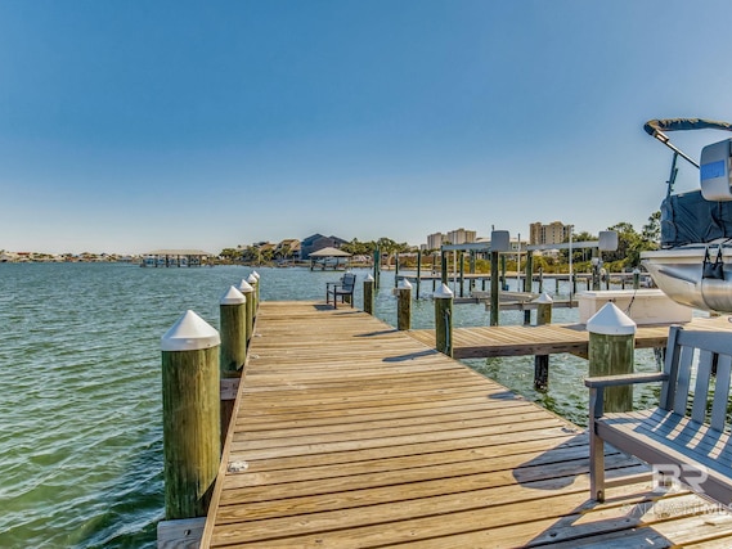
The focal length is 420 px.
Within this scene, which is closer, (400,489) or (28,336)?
(400,489)

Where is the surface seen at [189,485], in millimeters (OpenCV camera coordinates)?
(-1017, 1220, 2444)

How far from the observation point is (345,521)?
7.00 feet

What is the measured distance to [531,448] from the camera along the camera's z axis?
2961 millimetres

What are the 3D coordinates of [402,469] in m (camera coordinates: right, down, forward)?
(0.23, 1.24, 2.68)

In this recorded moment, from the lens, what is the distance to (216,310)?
70.8 feet

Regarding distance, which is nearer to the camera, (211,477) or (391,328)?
(211,477)

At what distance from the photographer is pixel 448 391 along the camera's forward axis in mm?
4364

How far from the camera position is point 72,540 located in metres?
4.02

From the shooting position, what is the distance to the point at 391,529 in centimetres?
207

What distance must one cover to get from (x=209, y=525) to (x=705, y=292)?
6978mm

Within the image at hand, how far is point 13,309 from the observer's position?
2129 centimetres

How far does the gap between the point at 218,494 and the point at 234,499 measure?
107 mm

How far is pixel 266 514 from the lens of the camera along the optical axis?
219 cm

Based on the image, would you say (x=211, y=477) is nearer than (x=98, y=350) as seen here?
Yes

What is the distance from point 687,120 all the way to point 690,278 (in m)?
2.89

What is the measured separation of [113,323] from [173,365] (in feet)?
54.3

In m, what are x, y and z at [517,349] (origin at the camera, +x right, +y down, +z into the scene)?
(2.64, 1.30, 7.32)

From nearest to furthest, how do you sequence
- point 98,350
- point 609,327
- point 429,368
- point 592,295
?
point 609,327, point 429,368, point 592,295, point 98,350

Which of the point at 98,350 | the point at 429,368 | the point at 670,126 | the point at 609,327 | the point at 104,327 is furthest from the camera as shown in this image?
the point at 104,327

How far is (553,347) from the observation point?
7.49m

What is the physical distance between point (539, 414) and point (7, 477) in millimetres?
6071

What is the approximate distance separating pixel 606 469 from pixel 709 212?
21.3 feet
